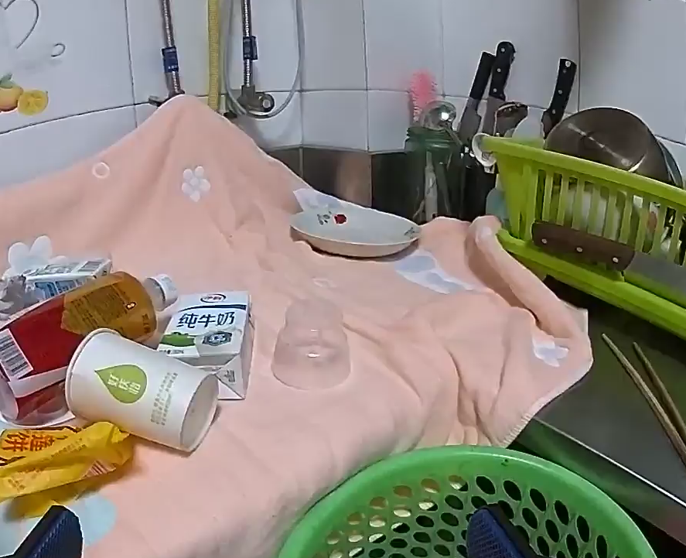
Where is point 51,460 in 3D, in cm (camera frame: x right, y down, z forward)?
(-15.8, 9.5, 21.0)

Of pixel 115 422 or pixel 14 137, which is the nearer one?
pixel 115 422

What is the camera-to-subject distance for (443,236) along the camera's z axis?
2.198 feet

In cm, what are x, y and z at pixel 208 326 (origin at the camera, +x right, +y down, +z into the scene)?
(-10.4, 3.6, 35.9)

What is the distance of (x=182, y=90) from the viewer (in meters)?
0.664

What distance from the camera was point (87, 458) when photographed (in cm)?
22.2

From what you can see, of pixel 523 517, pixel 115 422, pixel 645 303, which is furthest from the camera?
pixel 645 303

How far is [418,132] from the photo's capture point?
2.474 ft

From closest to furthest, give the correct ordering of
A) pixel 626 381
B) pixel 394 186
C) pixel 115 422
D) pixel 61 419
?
pixel 115 422, pixel 61 419, pixel 626 381, pixel 394 186

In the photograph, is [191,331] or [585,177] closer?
[191,331]

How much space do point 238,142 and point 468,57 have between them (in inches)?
19.07

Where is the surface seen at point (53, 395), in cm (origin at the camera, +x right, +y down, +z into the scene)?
(-20.2, 7.6, 28.1)

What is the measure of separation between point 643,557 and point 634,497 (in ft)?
0.163

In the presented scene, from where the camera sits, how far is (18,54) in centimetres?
48.9

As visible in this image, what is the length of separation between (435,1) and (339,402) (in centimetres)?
82.0

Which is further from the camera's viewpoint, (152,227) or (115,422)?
(152,227)

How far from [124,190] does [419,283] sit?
0.410m

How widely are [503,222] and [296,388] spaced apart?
1.261 feet

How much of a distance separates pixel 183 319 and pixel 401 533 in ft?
0.827

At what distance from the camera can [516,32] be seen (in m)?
0.748

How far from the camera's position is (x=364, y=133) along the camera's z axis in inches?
30.98

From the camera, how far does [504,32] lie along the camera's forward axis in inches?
30.04

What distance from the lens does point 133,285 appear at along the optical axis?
351 millimetres
